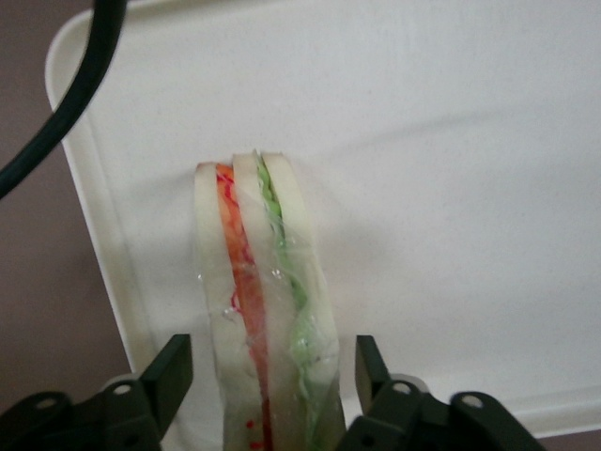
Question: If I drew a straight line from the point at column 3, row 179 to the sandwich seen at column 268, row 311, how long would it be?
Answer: Around 16.5 cm, point to point.

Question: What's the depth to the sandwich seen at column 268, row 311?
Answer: Roughly 14.3 cm.

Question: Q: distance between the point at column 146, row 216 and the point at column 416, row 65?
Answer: It's about 16.3 cm.

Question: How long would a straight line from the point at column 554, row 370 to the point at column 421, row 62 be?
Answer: They're about 19.1 cm apart.

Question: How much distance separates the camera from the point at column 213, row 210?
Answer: I'd say 16.0 cm.

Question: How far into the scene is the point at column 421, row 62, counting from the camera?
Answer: Estimated at 18.3 cm.

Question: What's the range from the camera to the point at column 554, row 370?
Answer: The point at column 554, row 370 sits about 21.2 cm away.

